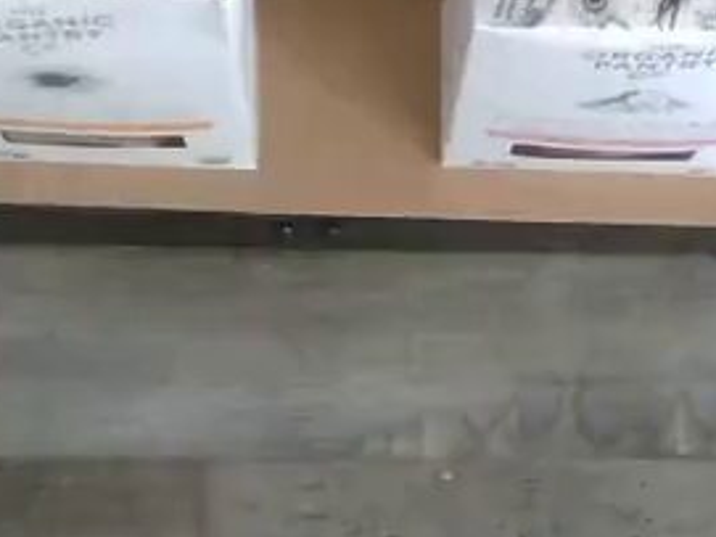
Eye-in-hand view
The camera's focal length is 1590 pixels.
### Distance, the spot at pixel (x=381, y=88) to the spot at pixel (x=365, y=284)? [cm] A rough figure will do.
10 cm.

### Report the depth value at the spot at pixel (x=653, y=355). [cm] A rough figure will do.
72 cm.

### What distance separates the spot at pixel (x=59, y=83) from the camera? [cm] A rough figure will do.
55 cm.

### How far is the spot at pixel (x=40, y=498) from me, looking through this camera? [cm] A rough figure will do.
70 cm.

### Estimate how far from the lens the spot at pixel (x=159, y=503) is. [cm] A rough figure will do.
70 cm.

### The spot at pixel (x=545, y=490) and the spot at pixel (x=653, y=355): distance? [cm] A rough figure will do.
8 cm.

